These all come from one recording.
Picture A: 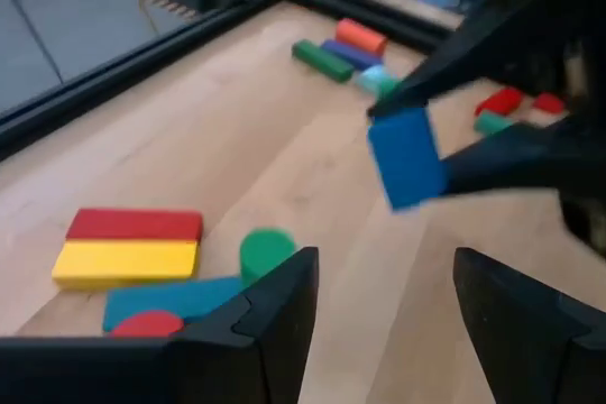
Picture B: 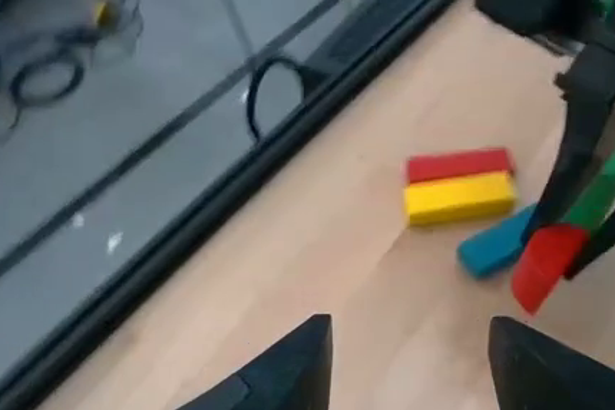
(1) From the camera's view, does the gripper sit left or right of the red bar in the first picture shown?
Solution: right
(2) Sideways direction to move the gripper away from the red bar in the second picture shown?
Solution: left
